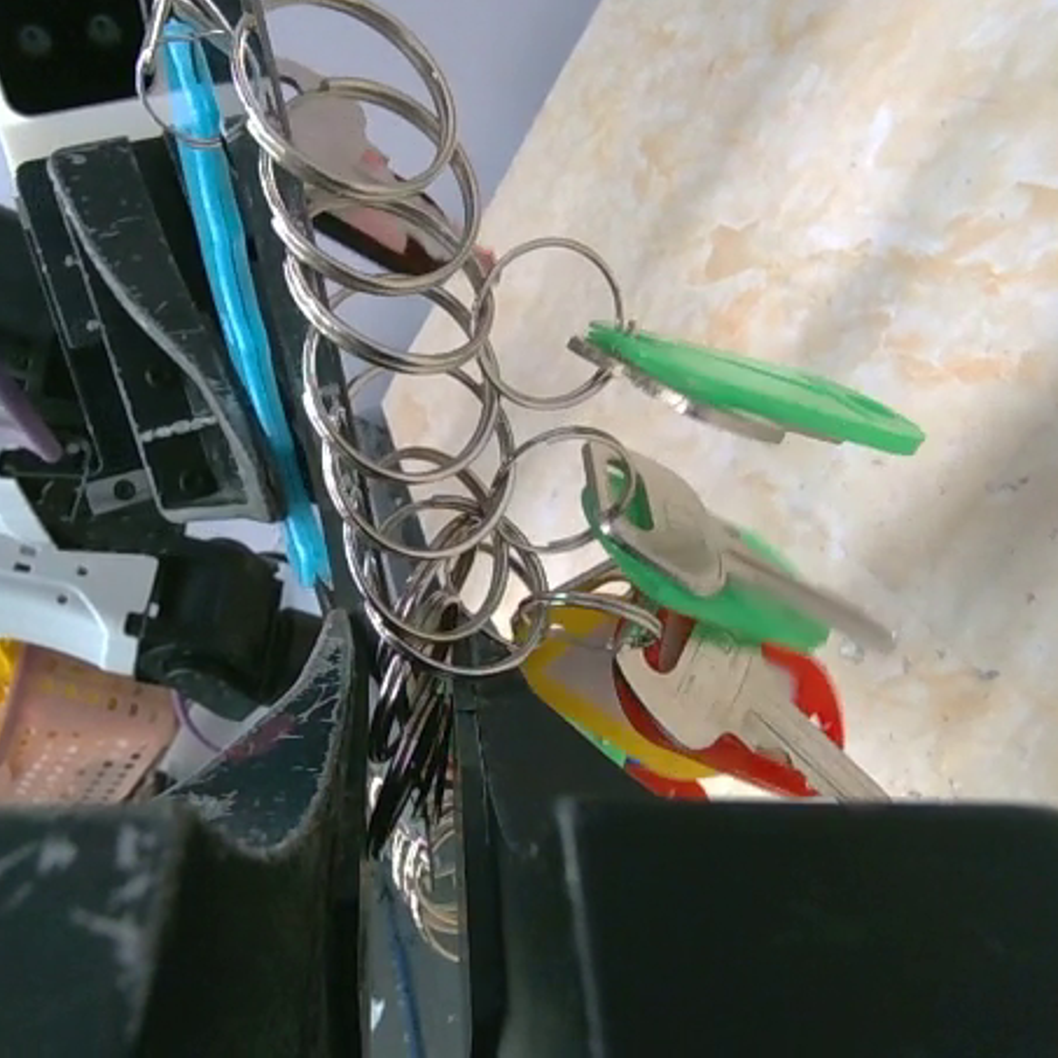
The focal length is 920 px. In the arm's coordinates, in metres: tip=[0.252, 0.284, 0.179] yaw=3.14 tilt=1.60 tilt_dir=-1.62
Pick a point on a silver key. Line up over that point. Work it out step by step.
Silver key: at (720, 690)
Spot straight below the gripper: (1023, 850)
Error right in the picture ≈ 0.018 m (measured in the arm's xy plane; from this camera angle, the point appears left of the landing spot)
Error up in the picture ≈ -0.006 m (measured in the arm's xy plane; from this camera angle, the point appears above the landing spot)
Picture right, in the arm's axes = (cos(yaw), sin(yaw)) = (cos(3.14), sin(3.14)) = (-1.000, 0.002)
Picture up, in the arm's axes = (-sin(yaw), cos(yaw)) = (-0.002, -1.000)
Move = error right × picture right + error up × picture up = 0.018 × (-1.000, 0.002) + (-0.006) × (-0.002, -1.000) = (-0.018, 0.006) m
Target = tip + move = (0.252, 0.284) + (-0.018, 0.006) = (0.234, 0.290) m
Length of the move = √((-0.018)² + 0.006²) = 0.019 m
Lined up before moving (within 0.02 m)? 0.019 < 0.02, so yes
